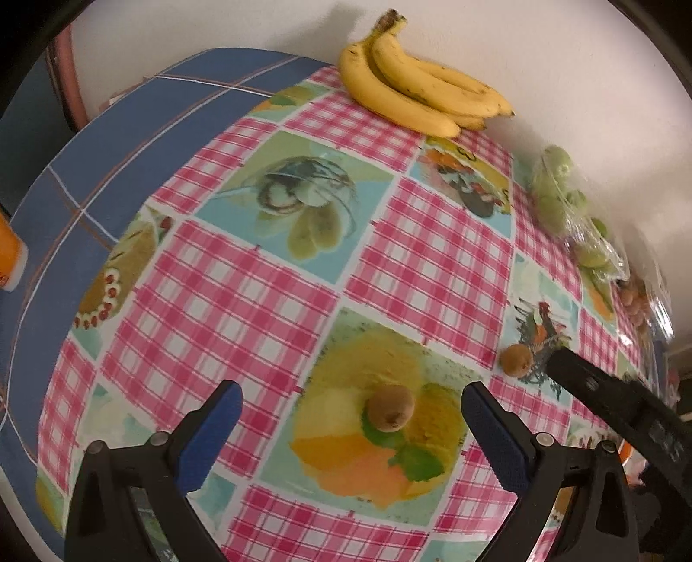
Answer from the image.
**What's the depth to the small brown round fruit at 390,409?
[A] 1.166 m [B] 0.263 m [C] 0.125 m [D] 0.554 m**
C

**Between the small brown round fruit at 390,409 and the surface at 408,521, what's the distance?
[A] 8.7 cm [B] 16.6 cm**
A

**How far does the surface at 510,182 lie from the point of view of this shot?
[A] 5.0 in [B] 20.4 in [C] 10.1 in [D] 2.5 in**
C

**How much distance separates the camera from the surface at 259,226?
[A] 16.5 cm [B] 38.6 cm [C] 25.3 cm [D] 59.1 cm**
A

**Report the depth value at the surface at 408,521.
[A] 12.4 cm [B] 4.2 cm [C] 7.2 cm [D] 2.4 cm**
A

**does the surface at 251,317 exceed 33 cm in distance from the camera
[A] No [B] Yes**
A

